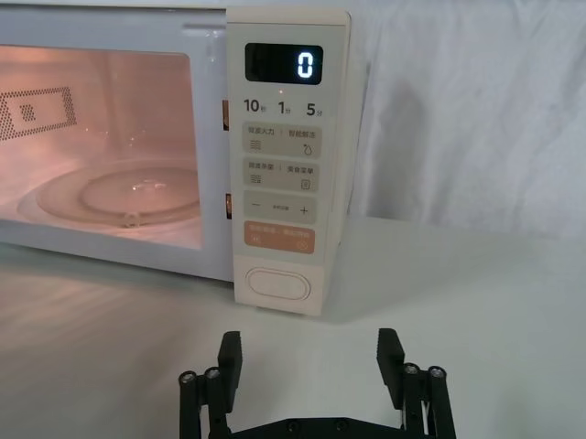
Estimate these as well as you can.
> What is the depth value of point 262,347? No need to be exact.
around 30 centimeters
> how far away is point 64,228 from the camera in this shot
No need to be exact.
around 38 centimeters
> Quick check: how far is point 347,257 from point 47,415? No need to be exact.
around 32 centimeters
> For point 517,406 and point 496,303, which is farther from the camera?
point 496,303
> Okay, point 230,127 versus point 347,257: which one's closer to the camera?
point 230,127
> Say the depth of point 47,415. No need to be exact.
around 24 centimeters
